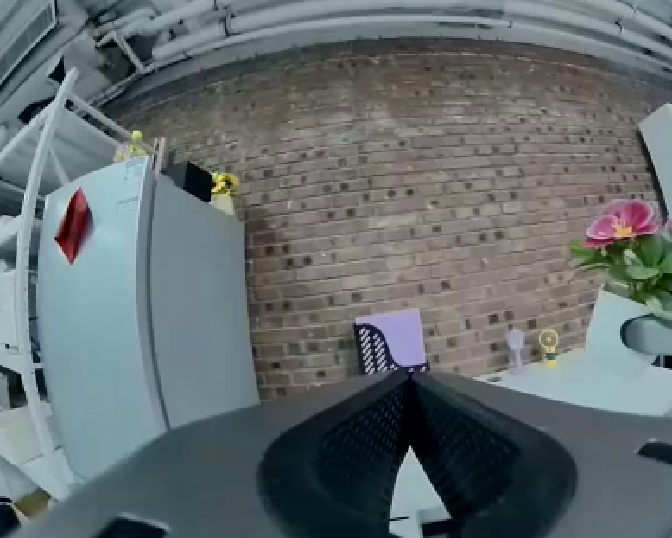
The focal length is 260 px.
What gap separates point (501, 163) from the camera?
996 millimetres

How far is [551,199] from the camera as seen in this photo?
933 mm

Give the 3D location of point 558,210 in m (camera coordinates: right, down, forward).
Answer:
(1.050, -0.271, 0.924)

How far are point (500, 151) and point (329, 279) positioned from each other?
1.01 metres

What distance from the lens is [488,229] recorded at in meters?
0.99

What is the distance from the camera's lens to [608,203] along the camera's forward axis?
86.0cm

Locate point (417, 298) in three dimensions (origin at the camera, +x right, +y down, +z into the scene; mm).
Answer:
(325, 125, 1030)

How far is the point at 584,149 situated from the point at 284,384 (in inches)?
76.27

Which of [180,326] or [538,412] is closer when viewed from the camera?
[538,412]

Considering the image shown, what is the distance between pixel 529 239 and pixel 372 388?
120.8cm

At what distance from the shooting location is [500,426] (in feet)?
0.20

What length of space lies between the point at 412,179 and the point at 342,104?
53.2 centimetres

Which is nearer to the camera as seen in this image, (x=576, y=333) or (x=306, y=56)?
(x=576, y=333)

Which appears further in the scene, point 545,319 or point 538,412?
point 545,319

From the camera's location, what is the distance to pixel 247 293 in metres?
1.17

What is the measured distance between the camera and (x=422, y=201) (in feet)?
3.46

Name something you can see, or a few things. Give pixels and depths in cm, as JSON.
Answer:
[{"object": "flowers", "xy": [638, 253], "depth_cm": 11.3}]

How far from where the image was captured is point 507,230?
97.3 centimetres
